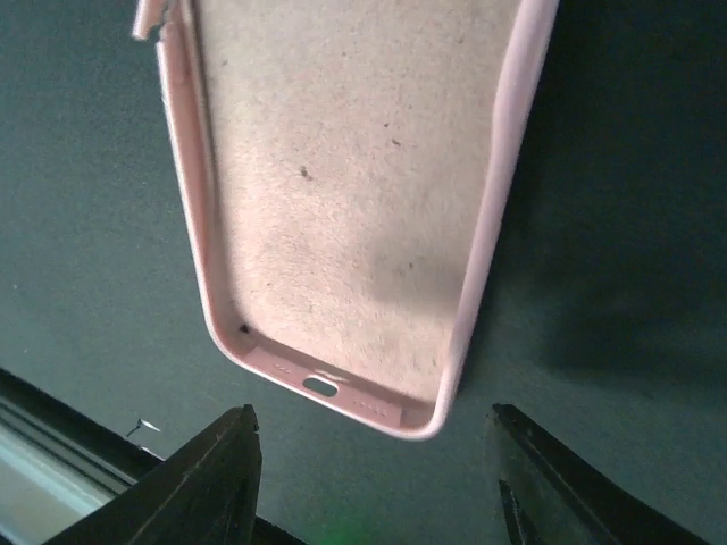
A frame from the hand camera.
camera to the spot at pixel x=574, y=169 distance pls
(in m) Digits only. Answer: 0.081
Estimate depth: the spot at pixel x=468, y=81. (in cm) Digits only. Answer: 7.8
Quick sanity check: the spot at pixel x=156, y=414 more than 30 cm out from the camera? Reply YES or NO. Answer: NO
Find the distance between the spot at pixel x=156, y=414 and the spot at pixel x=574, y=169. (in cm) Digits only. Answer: 21.7
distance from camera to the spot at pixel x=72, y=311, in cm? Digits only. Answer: 20.5
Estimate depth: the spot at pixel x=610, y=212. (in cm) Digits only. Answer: 8.2
